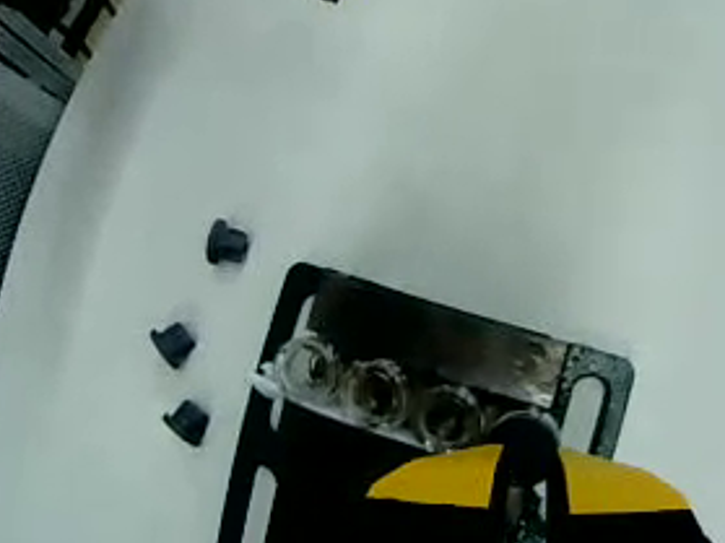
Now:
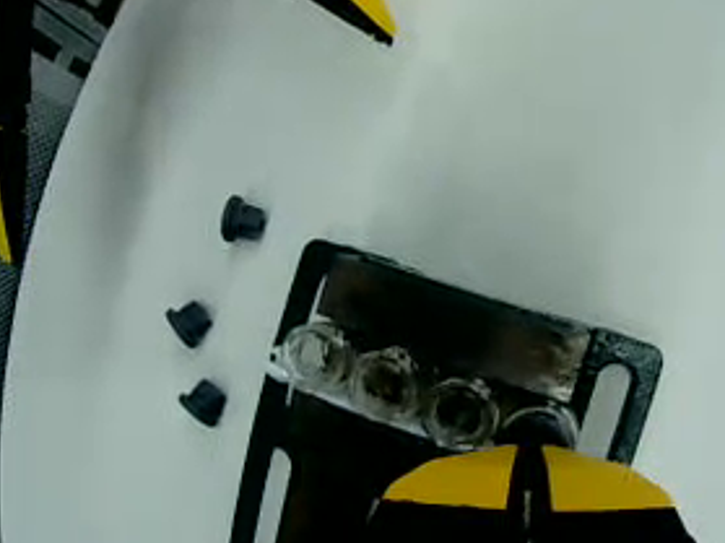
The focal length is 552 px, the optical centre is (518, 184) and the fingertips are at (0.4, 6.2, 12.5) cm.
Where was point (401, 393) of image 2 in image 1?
[390, 403]
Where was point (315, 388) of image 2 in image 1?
[306, 400]
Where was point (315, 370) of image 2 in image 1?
[304, 383]
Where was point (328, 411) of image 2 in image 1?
[318, 423]
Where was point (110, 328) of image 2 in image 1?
[92, 351]
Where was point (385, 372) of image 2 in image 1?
[376, 382]
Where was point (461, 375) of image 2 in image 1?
[448, 383]
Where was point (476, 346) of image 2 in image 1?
[461, 357]
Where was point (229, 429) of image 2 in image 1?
[212, 448]
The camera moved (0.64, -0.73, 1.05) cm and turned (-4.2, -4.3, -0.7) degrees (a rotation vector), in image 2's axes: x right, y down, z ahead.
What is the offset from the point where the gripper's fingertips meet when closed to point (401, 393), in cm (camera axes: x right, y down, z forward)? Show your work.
Same point in image 1: (390, 403)
Lens distortion: noticeable, but triangulation still works here
With the camera's turn undone = (390, 403) rotated by (4.2, 4.3, 0.7) degrees = (433, 353)
Shift in y = 353 − 393 = -40 px
Pixels from centre = 353 − 184 = 169 px
Depth = (focal length × move down − pixels from centre × move ahead) / shift = (552 × (-0.73) − 169 × 1.05) / (-40) = (-402.96 − 177.45) / (-40) = -580.41 / (-40) = 14.5 cm
Right of the camera ≈ -3.3 cm
Down from the camera ≈ 5.9 cm
From the fingertips = (right, down, depth) − fingertips = (-3.3, 5.9, 14.5) − (0.4, 6.2, 12.5) = (-3.7, -0.3, 2.0) cm
Between the fingers? no
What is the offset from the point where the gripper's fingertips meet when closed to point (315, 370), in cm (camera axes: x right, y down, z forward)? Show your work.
Same point in image 1: (304, 383)
Lens distortion: noticeable, but triangulation still works here
With the camera's turn undone = (304, 383) rotated by (4.2, 4.3, 0.7) degrees = (353, 332)
Shift in x = 353 − 315 = 38 px
Pixels from centre = 353 − 518 = -165 px
Depth = (focal length × move right − pixels from centre × move ahead) / shift = (552 × 0.64 − (-165) × 1.05) / 38 = (353.28 − (-173.25)) / 38 = 526.53 / 38 = 13.9 cm
Right of the camera ≈ -5.6 cm
Down from the camera ≈ 5.1 cm
From the fingertips = (right, down, depth) − fingertips = (-5.6, 5.1, 13.9) − (0.4, 6.2, 12.5) = (-6.0, -1.1, 1.4) cm
Between the fingers? no
